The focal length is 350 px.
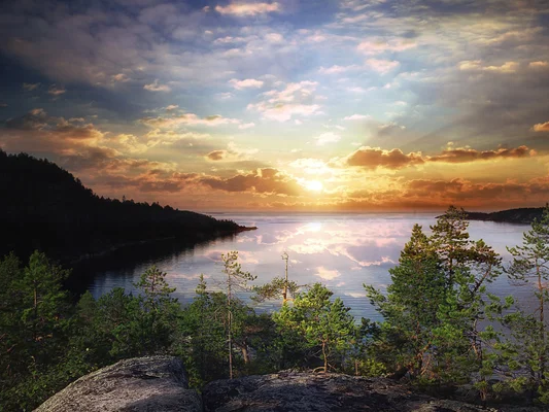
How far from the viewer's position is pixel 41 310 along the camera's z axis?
3458cm

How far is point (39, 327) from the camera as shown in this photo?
109 feet

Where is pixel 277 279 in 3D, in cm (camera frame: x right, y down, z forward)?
(59, 1283, 6096)

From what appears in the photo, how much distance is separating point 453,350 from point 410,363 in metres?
7.35

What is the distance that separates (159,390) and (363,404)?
10203 millimetres

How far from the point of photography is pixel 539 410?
3340cm

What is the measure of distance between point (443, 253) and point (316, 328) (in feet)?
68.7

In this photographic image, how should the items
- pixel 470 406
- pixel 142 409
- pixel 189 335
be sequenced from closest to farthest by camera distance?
1. pixel 142 409
2. pixel 470 406
3. pixel 189 335

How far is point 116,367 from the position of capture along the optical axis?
16658mm

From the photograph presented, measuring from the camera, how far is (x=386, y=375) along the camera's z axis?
34183 millimetres

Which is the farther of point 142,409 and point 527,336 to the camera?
point 527,336

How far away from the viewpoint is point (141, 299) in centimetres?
3825

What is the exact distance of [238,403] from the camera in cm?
1803

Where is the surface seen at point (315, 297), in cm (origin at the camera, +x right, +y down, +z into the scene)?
(424, 934, 3580)

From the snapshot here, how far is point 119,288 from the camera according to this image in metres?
40.0

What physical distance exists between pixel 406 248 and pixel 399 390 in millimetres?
28322

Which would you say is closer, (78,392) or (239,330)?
(78,392)

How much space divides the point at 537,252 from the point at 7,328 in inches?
1964

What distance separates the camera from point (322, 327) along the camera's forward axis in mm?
33912

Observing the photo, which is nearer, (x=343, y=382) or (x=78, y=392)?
(x=78, y=392)

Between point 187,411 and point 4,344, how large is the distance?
90.1 feet

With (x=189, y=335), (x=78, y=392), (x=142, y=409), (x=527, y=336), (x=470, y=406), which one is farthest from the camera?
(x=189, y=335)

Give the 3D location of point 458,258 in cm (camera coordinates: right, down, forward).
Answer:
(2267, 642, 4258)
